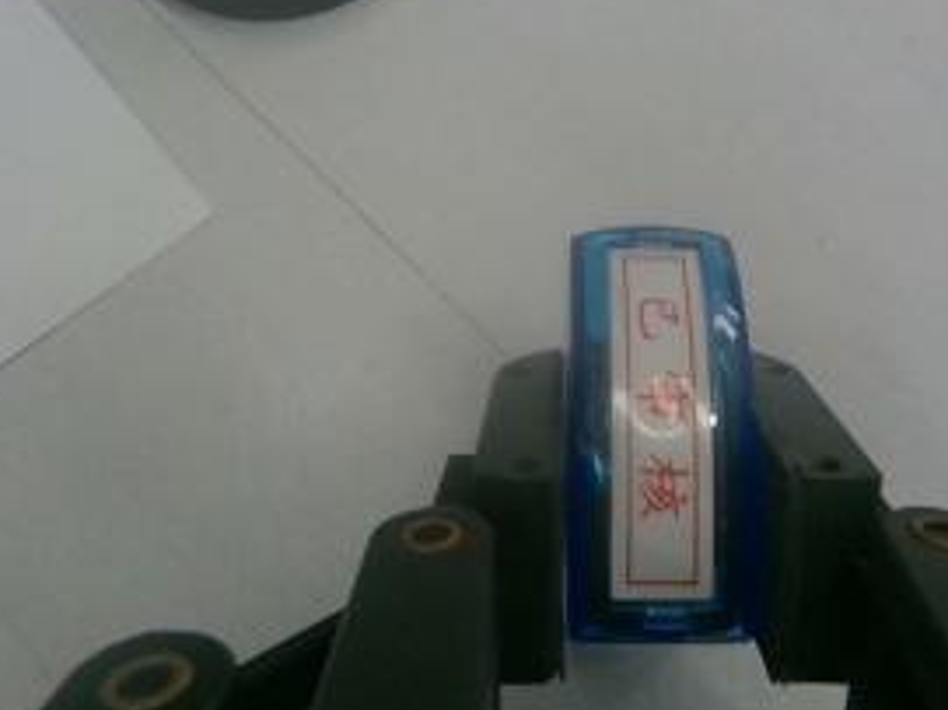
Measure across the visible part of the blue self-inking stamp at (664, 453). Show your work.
Actual span: about 5.0 cm
Edges: (664, 229), (664, 638)
Span in the image = 638 - 229 = 409 px
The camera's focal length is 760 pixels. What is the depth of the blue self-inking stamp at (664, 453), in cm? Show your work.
Depth = focal length * actual span / span in the image = 760 * 5.0 / 409 = 9.3 cm
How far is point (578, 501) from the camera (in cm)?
8.8
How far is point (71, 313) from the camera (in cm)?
14.4
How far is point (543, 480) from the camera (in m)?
0.076
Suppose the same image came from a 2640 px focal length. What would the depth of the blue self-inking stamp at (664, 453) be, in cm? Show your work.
Depth = focal length * actual span / span in the image = 2640 * 5.0 / 409 = 32.3 cm
